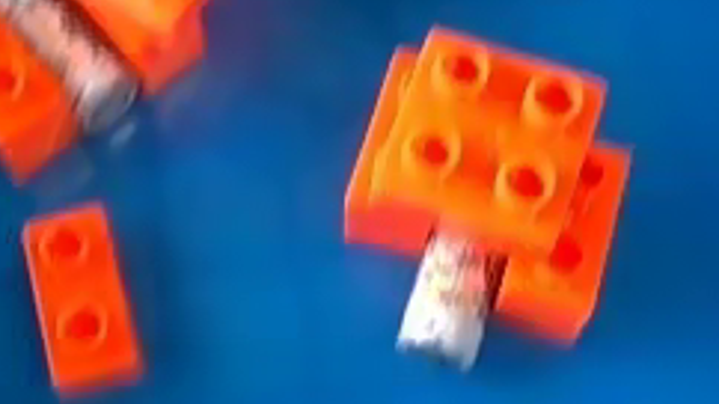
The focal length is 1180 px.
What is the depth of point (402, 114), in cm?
18.8
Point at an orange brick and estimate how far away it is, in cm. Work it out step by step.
Pixel: (81, 298)
Edge pixels: (58, 215), (101, 388)
Size in the image = √((101 - 58)² + (388 - 215)²) = 178 px
Physical size ≈ 3.1 cm
Depth = focal length · physical size / size in the image = 1180 · 3.1 / 178 = 20.6 cm
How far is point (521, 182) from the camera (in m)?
0.184
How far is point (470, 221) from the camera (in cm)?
18.3
